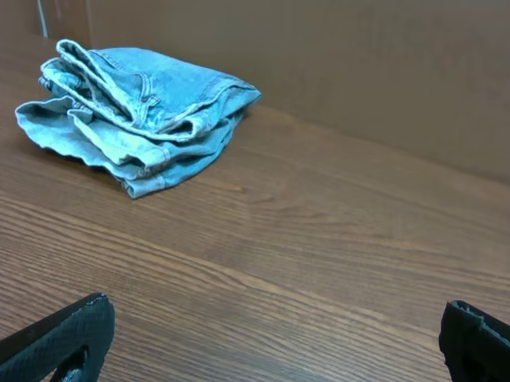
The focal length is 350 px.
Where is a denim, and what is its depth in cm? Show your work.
Location: (106, 111)
Endpoints: (48, 61), (217, 155)
Size in pixels = √((217 - 48)² + (155 - 61)²) = 193 px
Real size ≈ 21.5 cm
Depth = focal length · real size / size in pixels = 350 · 21.5 / 193 = 39.0 cm
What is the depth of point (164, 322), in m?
0.252
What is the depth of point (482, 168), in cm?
61.0
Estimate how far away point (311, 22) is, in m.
0.515
